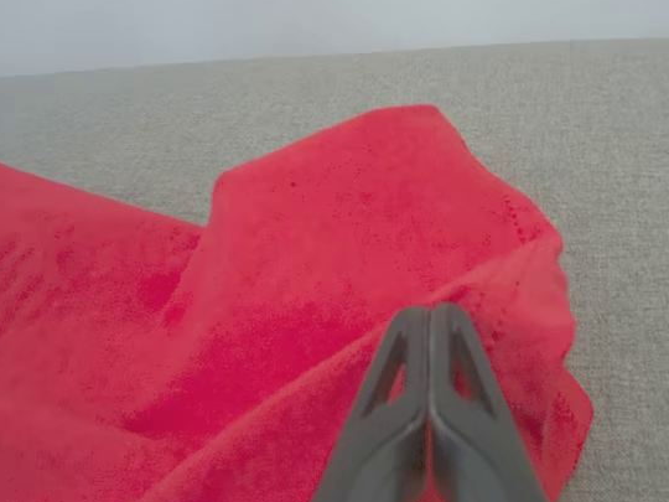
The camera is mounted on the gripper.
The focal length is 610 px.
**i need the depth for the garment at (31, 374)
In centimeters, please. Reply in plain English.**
The z-distance from the camera to the garment at (31, 374) is 19.6cm.

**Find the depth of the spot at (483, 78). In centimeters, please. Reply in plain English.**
The estimated depth of the spot at (483, 78) from the camera is 33.0cm.

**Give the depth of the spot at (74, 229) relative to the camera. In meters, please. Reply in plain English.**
The spot at (74, 229) has a depth from the camera of 0.234m.

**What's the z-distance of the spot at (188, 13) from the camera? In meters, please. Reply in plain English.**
In camera coordinates, the spot at (188, 13) has a depth of 0.593m.

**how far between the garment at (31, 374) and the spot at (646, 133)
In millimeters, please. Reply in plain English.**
The estimated distance from the spot at (646, 133) to the garment at (31, 374) is 249mm.

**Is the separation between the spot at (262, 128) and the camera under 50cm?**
Yes.

